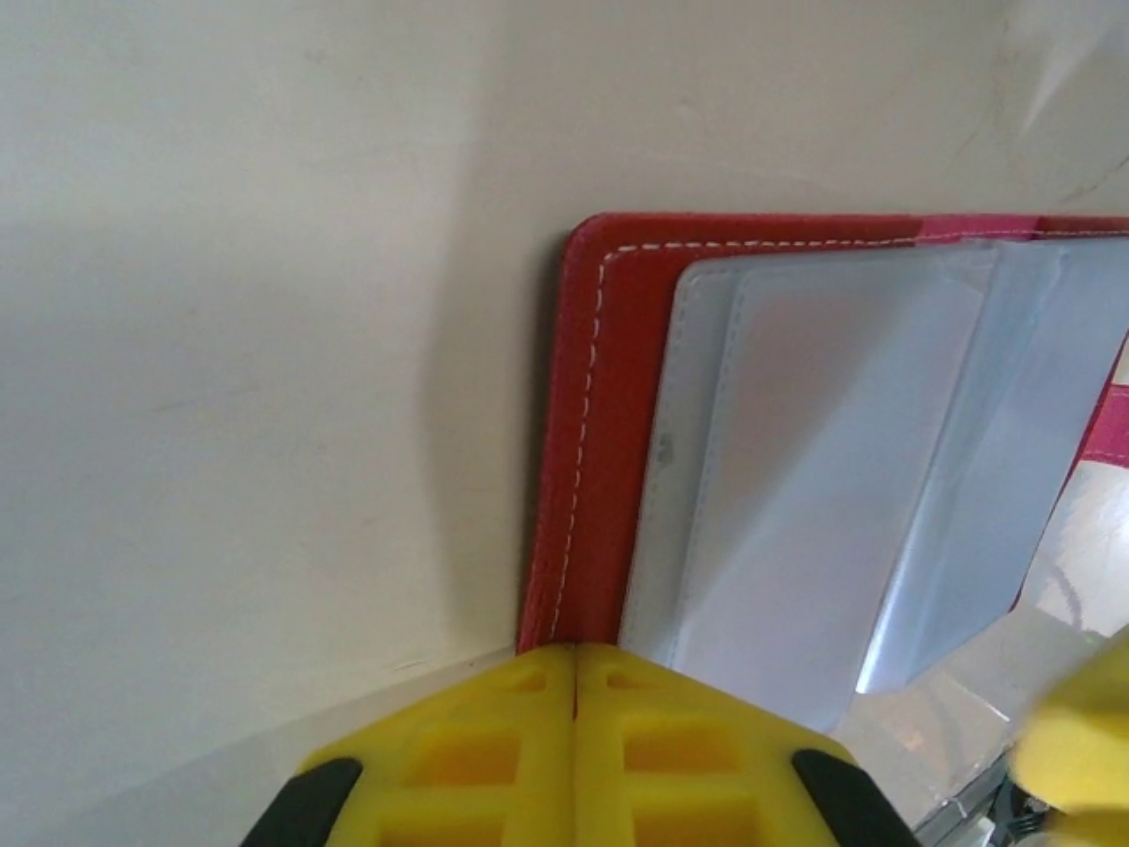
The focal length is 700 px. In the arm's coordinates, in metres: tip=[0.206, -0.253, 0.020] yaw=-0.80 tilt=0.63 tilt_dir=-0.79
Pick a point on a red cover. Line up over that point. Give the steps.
Red cover: at (625, 260)
Going straight down, the gripper lands at: (556, 659)
Gap right in the picture ≈ 0.006 m
Gap up in the picture ≈ 0.056 m
Picture right, in the arm's axes = (cos(yaw), sin(yaw)) = (cos(-0.80), sin(-0.80)) = (0.697, -0.717)
Picture up, in the arm's axes = (-sin(yaw), cos(yaw)) = (0.717, 0.697)
Move = gap right × picture right + gap up × picture up = 0.006 × (0.697, -0.717) + 0.056 × (0.717, 0.697) = (0.044, 0.035) m
Goal = tip + move = (0.206, -0.253) + (0.044, 0.035) = (0.250, -0.218) m
Length of the move = √(0.044² + 0.035²) = 0.056 m
Already lined up (within 0.02 m)? 0.056 ≥ 0.02, so no
